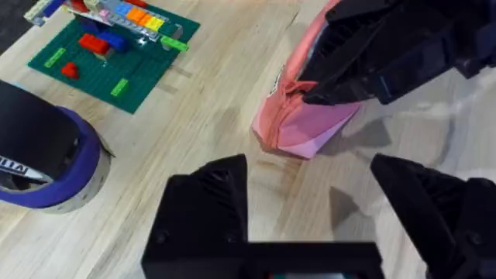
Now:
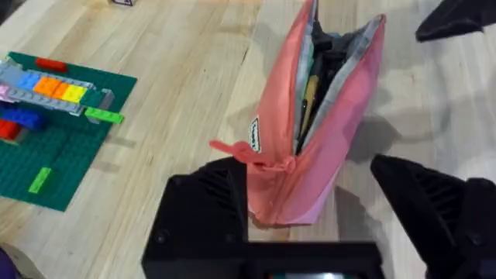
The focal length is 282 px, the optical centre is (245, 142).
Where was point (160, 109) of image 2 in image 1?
[214, 51]
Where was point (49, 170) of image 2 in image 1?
[126, 81]
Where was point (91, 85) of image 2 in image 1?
[167, 19]
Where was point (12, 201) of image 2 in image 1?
[98, 99]
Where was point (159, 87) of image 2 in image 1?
[217, 34]
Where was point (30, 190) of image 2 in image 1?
[112, 93]
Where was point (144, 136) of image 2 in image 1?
[199, 70]
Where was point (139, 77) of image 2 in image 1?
[202, 23]
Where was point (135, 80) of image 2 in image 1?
[198, 24]
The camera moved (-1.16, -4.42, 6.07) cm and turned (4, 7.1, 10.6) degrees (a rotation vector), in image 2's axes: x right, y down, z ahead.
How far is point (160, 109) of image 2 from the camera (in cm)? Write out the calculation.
In image 1: (214, 51)
Lens distortion: small
Without the rotation = (214, 51) rotated by (-4, -7.1, -10.6) degrees = (164, 81)
Shift in y = 81 - 109 = -28 px
Pixels from centre = 81 - 142 = -61 px
Depth = (focal length * move down - pixels from centre * move ahead) / shift = (282 * (-4.42) - (-61) * 6.07) / (-28) = (-1246.44 - (-370.27)) / (-28) = -876.17 / (-28) = 31.3 cm
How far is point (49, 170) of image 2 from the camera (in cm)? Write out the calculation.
In image 1: (126, 81)
Lens distortion: small
Without the rotation = (126, 81) rotated by (-4, -7.1, -10.6) degrees = (76, 125)
Shift in y = 125 - 170 = -45 px
Pixels from centre = 125 - 142 = -17 px
Depth = (focal length * move down - pixels from centre * move ahead) / shift = (282 * (-4.42) - (-17) * 6.07) / (-45) = (-1246.44 - (-103.19)) / (-45) = -1143.25 / (-45) = 25.4 cm
